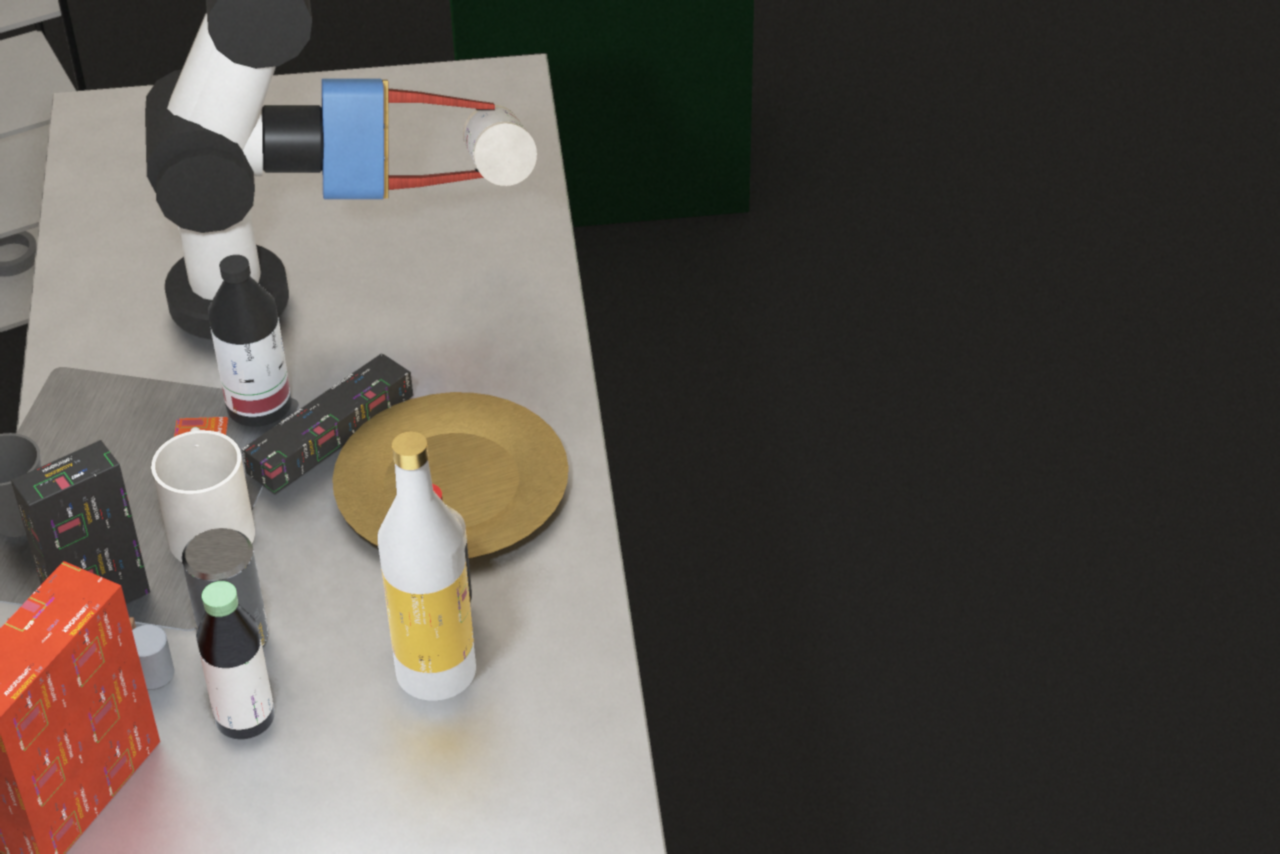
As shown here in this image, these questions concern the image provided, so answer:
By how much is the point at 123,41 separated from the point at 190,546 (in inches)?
98.87

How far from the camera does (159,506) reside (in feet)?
7.808

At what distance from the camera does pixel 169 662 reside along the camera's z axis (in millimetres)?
2206

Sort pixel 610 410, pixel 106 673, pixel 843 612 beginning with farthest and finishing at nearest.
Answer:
1. pixel 610 410
2. pixel 843 612
3. pixel 106 673

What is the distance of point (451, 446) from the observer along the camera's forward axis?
243.3cm

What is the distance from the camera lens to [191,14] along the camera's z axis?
453.2 cm

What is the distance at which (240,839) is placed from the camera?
2.086 m

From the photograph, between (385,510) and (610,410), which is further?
(610,410)

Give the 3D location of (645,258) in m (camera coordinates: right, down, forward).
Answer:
(0.009, -0.287, 3.989)

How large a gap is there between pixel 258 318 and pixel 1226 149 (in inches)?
92.13

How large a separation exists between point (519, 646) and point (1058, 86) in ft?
7.914

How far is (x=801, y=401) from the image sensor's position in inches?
146.86

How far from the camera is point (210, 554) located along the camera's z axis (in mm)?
2168

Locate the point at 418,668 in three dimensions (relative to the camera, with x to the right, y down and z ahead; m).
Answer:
(-0.205, 0.223, 2.166)

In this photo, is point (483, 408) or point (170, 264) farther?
point (170, 264)

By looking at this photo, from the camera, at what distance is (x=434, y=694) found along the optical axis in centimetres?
219.0

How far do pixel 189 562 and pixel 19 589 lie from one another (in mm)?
242
